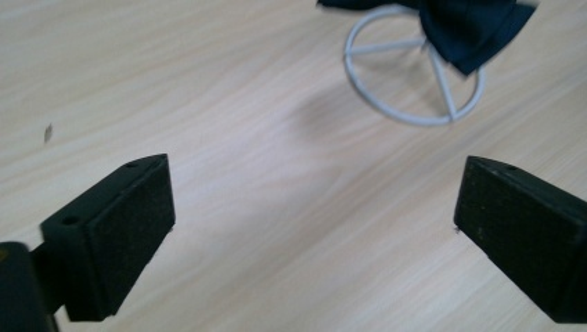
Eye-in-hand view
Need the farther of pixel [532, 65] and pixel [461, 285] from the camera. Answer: Pixel [532, 65].
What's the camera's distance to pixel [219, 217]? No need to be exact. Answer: 22 cm.
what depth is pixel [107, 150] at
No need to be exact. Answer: 24 cm.
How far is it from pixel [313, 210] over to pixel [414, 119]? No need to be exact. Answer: 13 cm.
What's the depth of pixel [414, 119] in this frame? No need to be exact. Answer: 27 cm.
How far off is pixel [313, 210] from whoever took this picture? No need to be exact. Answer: 23 cm.
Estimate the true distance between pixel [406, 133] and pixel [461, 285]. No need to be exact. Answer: 13 cm.
